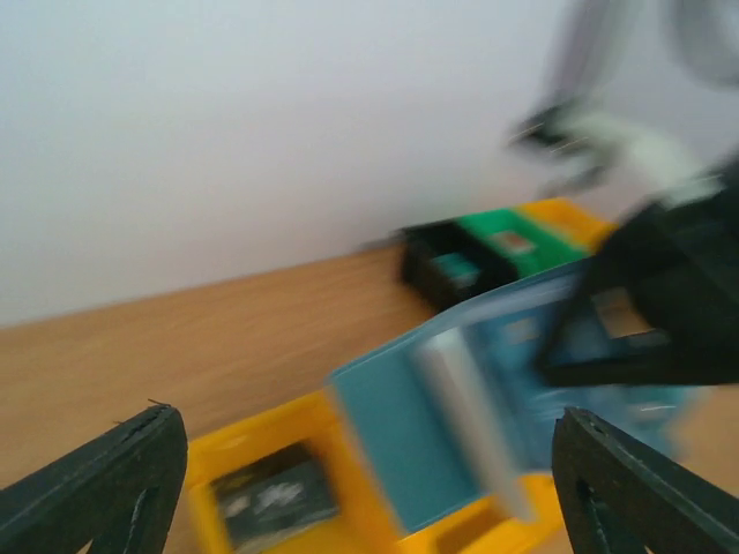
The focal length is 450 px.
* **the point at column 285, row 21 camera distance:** 19.5 inches
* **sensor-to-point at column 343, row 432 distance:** 13.9 inches
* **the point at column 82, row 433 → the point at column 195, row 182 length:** 11.5 inches
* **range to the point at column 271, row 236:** 25.0 inches
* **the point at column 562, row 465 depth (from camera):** 3.6 inches
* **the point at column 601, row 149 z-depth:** 6.9 inches
